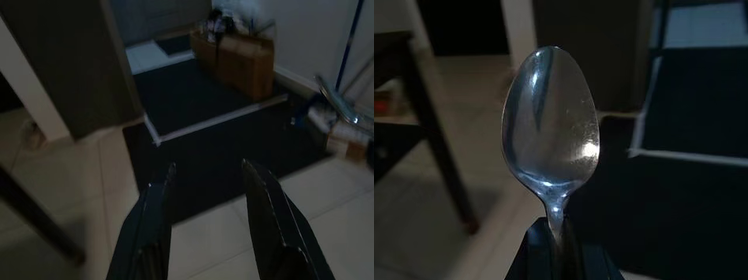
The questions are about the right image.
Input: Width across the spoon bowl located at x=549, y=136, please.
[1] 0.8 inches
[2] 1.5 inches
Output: [2] 1.5 inches
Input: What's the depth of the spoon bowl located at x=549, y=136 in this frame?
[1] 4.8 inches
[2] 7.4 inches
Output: [1] 4.8 inches
